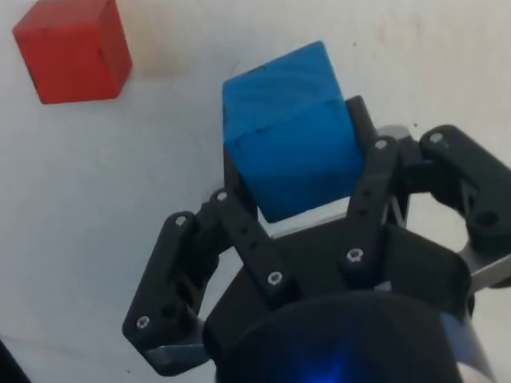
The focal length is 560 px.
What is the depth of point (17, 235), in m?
0.499
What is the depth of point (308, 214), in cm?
46.4
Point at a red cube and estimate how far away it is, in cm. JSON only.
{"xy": [70, 37], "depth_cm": 32.4}
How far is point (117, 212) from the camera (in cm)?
47.6
